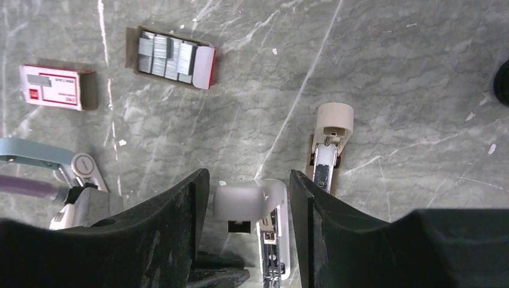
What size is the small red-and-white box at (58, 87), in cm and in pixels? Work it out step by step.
Physical size ≈ 7.4 cm
Opposite edges: (21, 83), (95, 91)
Apparent size = √((95 - 21)² + (91 - 83)²) = 74 px
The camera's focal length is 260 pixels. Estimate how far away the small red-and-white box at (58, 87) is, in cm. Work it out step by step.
Depth = focal length · physical size / apparent size = 260 · 7.4 / 74 = 26.0 cm
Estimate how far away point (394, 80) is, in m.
0.204
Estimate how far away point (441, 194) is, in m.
0.218
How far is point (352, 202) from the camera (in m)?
0.235
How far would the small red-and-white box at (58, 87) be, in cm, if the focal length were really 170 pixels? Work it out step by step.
Depth = focal length · physical size / apparent size = 170 · 7.4 / 74 = 17.0 cm
